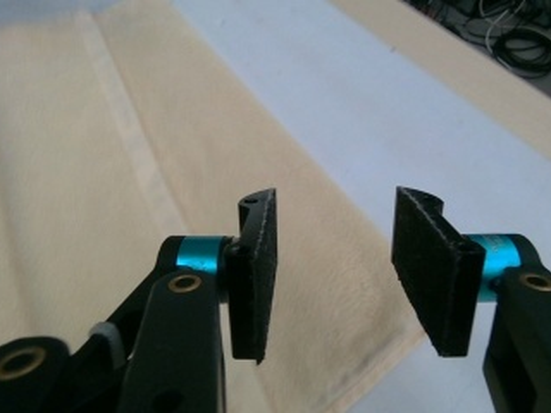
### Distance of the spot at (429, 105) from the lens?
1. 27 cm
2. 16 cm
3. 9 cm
1. 27 cm

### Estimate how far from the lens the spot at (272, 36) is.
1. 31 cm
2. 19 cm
1. 31 cm

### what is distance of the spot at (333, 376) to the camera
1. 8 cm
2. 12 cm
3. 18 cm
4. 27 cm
3. 18 cm

